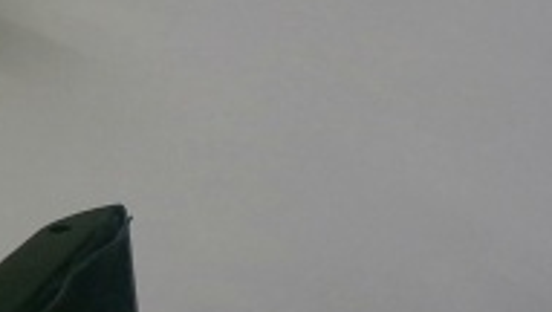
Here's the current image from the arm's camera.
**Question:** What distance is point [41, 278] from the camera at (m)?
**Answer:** ~0.076 metres

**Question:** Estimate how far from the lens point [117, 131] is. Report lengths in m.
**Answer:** ~0.238 metres

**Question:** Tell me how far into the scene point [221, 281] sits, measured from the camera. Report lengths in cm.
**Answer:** ~17.9 centimetres

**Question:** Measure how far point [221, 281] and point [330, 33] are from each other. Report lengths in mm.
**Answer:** ~128 millimetres

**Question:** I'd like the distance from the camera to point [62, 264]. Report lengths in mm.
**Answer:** ~80 millimetres

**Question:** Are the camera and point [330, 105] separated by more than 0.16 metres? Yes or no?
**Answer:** yes

